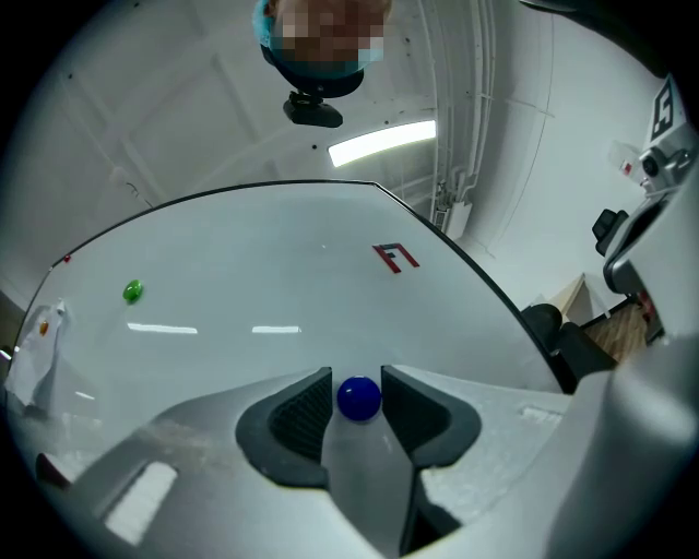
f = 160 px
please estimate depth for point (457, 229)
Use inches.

About 111.0 inches.

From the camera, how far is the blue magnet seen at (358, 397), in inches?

Its depth is about 3.5 inches.

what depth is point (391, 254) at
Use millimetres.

It's about 220 millimetres away.

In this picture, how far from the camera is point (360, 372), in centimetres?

Its depth is about 11.4 centimetres.

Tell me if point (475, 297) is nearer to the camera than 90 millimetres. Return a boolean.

false

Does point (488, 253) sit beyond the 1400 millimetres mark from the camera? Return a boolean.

true

